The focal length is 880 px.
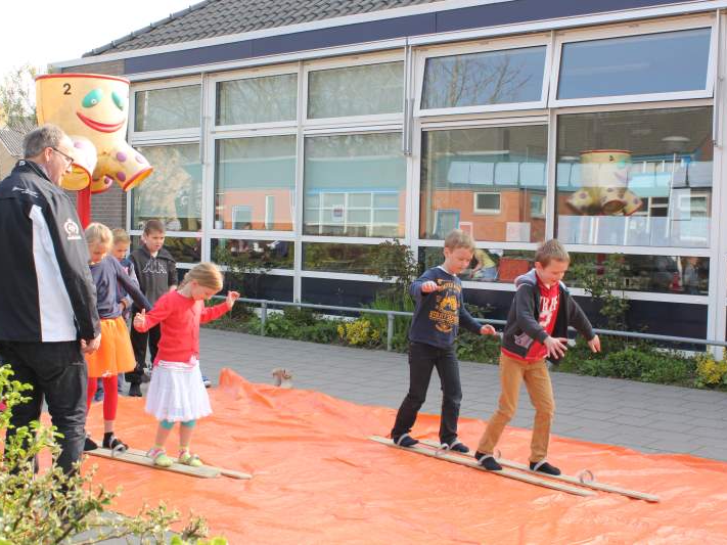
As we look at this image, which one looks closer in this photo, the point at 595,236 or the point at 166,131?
the point at 595,236

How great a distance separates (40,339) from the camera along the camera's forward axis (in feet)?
14.2

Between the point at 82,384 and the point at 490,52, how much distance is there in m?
8.55

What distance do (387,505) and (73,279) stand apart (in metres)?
2.22

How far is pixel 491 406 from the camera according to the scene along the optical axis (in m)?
8.27

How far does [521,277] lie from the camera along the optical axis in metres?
5.90

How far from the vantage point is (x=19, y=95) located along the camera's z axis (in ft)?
93.8

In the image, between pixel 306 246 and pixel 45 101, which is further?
pixel 306 246

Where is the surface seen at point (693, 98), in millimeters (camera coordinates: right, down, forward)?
(3687, -1940, 9815)

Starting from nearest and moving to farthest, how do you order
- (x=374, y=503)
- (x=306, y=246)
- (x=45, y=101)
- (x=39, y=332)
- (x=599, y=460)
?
(x=39, y=332) → (x=374, y=503) → (x=599, y=460) → (x=45, y=101) → (x=306, y=246)

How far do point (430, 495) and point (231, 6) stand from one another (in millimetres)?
13308

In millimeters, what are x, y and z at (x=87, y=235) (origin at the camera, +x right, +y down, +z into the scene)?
(-2008, -268, 6393)

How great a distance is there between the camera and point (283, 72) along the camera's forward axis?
46.1ft

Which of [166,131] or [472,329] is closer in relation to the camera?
[472,329]

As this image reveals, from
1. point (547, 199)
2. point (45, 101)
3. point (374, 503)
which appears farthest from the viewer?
point (547, 199)

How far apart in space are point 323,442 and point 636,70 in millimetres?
6285

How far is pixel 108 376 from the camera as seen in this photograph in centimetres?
639

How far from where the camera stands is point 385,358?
1096 cm

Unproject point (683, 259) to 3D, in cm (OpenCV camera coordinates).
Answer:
(366, -15, 1005)

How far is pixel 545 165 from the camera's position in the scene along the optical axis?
11236mm

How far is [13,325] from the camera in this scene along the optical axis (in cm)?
433

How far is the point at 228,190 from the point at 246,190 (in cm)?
43

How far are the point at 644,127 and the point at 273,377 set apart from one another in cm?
528
